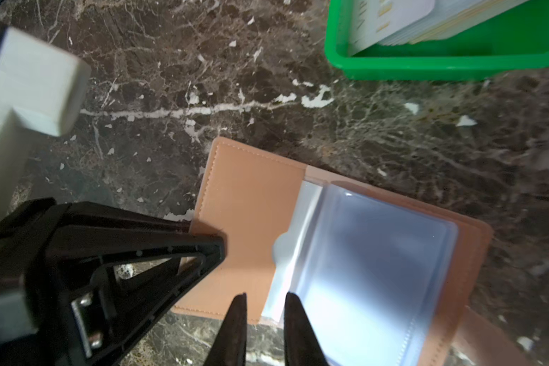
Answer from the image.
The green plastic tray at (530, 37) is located eighteen centimetres from the end effector's fingertips.
